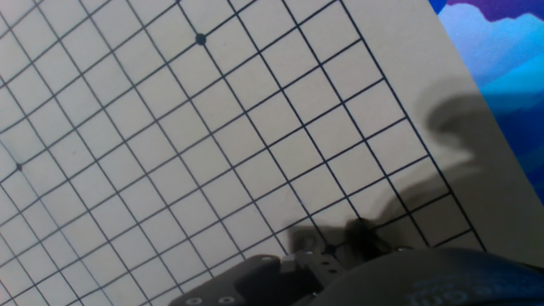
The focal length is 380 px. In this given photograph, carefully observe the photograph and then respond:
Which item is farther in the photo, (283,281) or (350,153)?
(350,153)

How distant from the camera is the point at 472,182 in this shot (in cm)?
19.6

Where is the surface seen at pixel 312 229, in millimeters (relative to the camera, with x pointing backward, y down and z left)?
(-217, 42, -20)

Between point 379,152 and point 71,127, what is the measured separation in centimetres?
18.0

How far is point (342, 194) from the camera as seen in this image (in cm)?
21.0

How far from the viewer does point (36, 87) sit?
0.230 metres

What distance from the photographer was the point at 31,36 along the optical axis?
0.224m

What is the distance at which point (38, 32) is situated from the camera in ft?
0.731

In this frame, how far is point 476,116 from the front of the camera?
0.190 metres

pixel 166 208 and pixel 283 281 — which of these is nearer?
pixel 283 281

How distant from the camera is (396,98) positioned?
195 mm

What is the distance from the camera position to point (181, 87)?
0.702 ft

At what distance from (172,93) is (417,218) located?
15.0 cm

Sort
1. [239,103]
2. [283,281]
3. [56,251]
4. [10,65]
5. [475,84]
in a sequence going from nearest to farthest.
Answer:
[283,281]
[475,84]
[239,103]
[10,65]
[56,251]

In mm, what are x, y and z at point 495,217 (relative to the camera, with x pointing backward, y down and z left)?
(-198, 32, -111)

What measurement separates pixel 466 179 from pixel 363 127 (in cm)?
5.8

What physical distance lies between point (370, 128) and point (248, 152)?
0.220 feet

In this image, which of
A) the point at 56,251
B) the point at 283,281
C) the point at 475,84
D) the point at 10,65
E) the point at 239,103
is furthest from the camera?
the point at 56,251

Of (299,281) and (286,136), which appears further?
(286,136)

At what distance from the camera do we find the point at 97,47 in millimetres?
218

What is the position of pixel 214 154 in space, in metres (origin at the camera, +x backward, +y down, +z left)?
(-0.218, 0.000, 0.036)

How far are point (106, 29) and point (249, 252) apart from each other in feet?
0.492

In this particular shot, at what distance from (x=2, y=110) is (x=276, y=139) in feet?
0.564
